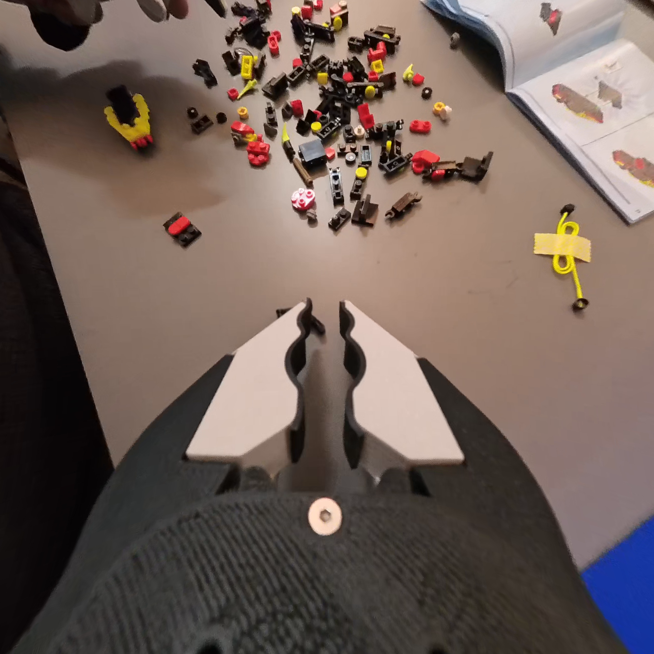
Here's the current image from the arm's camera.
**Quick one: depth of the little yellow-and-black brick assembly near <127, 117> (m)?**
0.209 meters.

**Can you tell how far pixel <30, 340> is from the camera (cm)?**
16.8 centimeters.

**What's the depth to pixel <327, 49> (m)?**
0.237 meters.

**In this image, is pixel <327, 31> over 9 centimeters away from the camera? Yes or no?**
Yes.

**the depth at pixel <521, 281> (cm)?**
17.6 centimeters.

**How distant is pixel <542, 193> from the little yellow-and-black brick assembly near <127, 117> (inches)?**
12.2 inches.

